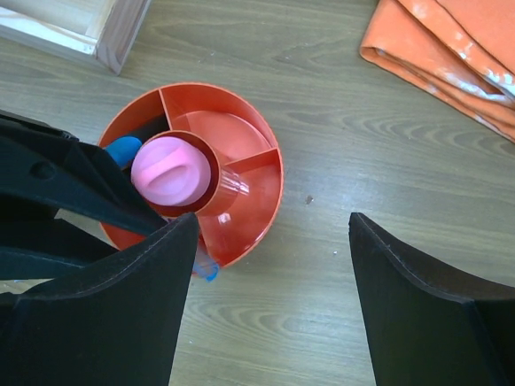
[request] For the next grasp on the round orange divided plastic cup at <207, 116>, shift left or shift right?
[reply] Left.
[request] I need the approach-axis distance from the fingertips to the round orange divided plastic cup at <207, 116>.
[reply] 177 mm.
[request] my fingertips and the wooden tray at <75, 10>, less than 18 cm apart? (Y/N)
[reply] N.
